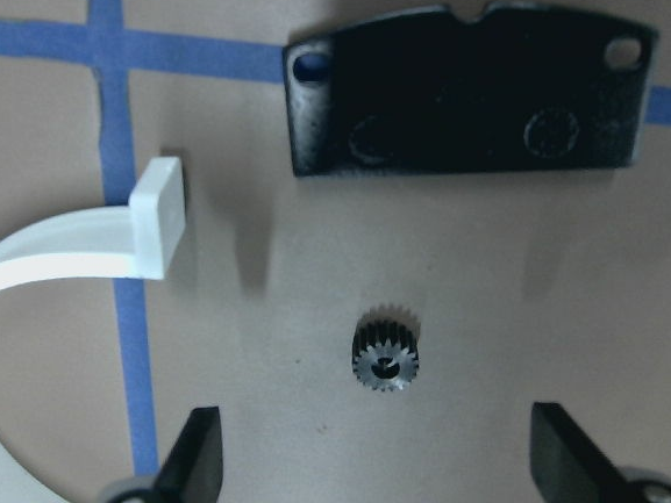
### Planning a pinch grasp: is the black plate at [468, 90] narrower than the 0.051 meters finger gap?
yep

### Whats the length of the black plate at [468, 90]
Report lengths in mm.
89 millimeters end to end.

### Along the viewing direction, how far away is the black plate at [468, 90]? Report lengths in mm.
133 millimeters from the camera.

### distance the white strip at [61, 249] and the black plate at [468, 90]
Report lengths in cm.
It's about 11.5 centimeters.

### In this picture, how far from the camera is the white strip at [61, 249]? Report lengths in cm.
About 14.6 centimeters.

